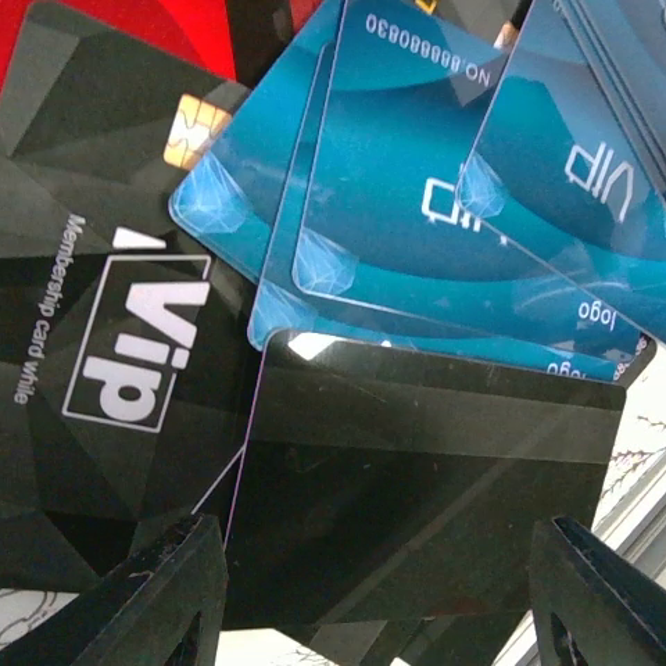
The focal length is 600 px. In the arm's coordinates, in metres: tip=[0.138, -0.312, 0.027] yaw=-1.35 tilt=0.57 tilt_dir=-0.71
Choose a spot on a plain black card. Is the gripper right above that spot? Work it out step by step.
Plain black card: pixel (418, 473)
Spot straight below the gripper: (339, 511)
Error right in the image: about 0.015 m
Error up in the image: about 0.005 m
Image right, in the arm's axes = (cos(yaw), sin(yaw)) = (cos(-1.35), sin(-1.35)) = (0.219, -0.976)
Image up, in the arm's axes = (-sin(yaw), cos(yaw)) = (0.976, 0.219)
Move = error right * image right + error up * image up = 0.015 * (0.219, -0.976) + 0.005 * (0.976, 0.219) = (0.008, -0.014) m
Target = tip + move = (0.138, -0.312) + (0.008, -0.014) = (0.146, -0.326) m
Length of the move = sqrt(0.008^2 + (-0.014)^2) = 0.016 m
Lined up (within 0.02 m)? 0.016 < 0.02, so yes
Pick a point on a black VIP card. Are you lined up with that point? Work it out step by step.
Black VIP card: pixel (56, 376)
Spot straight below the gripper: (339, 511)
Error right in the image: about -0.045 m
Error up in the image: about 0.029 m
Image right, in the arm's axes = (cos(yaw), sin(yaw)) = (cos(-1.35), sin(-1.35)) = (0.219, -0.976)
Image up, in the arm's axes = (-sin(yaw), cos(yaw)) = (0.976, 0.219)
Move = error right * image right + error up * image up = -0.045 * (0.219, -0.976) + 0.029 * (0.976, 0.219) = (0.018, 0.050) m
Target = tip + move = (0.138, -0.312) + (0.018, 0.050) = (0.156, -0.262) m
Length of the move = sqrt(0.018^2 + 0.050^2) = 0.053 m
Lined up (within 0.02 m)? 0.053 >= 0.02, so no
